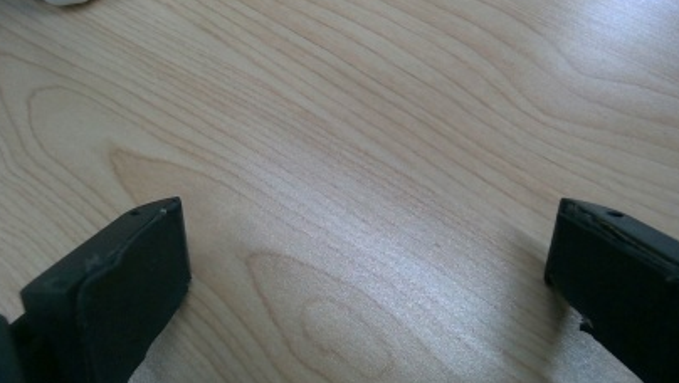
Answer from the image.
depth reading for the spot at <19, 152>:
4 in.
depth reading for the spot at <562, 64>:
5 in.
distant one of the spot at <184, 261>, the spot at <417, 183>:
The spot at <417, 183>.
